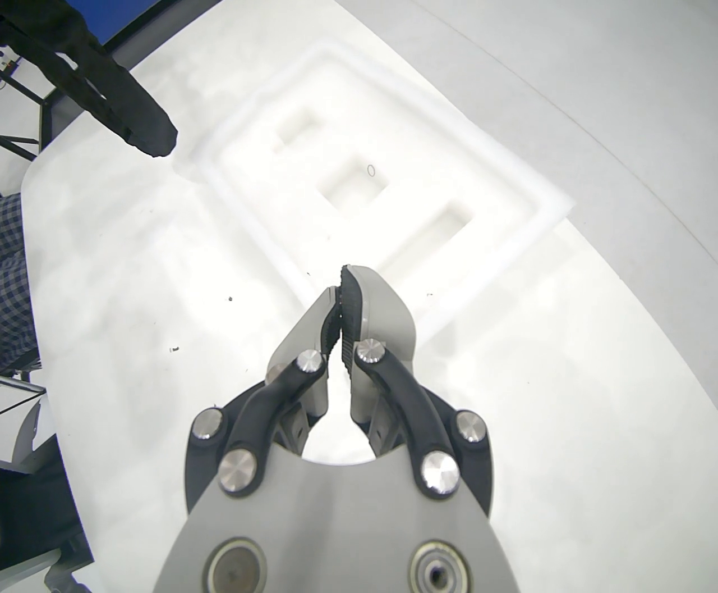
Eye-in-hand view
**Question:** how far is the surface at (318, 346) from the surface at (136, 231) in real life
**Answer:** Estimated: 366 millimetres.

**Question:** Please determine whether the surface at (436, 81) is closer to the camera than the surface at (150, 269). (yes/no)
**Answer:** no

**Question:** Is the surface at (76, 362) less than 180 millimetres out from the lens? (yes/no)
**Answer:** no

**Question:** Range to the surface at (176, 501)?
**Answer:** About 247 millimetres.

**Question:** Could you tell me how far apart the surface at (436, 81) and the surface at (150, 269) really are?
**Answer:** roughly 1192 millimetres

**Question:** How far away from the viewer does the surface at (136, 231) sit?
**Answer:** Its depth is about 333 millimetres.

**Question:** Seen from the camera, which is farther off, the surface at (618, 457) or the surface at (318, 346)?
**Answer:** The surface at (618, 457) is the farther one.

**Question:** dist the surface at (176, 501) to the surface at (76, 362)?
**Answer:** 215 millimetres or so.

